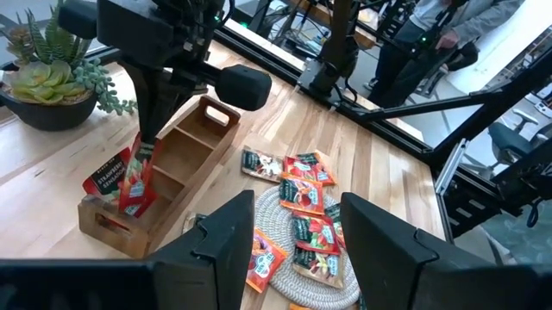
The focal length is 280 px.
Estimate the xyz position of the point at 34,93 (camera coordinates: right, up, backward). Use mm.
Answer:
(-265, 70, -300)

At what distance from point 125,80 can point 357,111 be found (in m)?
0.537

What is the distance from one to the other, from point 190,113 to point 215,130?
0.196ft

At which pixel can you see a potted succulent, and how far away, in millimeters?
[47,86], 309 millimeters

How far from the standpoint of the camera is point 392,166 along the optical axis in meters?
0.668

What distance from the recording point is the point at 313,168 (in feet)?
1.731

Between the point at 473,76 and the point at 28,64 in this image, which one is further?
the point at 473,76

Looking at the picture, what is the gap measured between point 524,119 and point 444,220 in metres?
3.016

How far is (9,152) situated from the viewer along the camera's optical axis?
317mm

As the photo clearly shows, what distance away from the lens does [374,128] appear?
74.5 cm

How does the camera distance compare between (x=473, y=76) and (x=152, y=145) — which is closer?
(x=152, y=145)

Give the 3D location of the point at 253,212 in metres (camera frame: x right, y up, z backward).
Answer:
(-0.009, -0.020, -0.102)

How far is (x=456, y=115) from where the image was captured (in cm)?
347.4

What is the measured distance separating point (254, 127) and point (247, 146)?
0.223ft

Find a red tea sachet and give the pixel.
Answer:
(138,179)

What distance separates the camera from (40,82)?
0.308 m

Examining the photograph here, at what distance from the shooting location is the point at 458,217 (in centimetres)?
79.9

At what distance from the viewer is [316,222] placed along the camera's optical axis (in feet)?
1.389

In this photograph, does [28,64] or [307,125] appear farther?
[307,125]
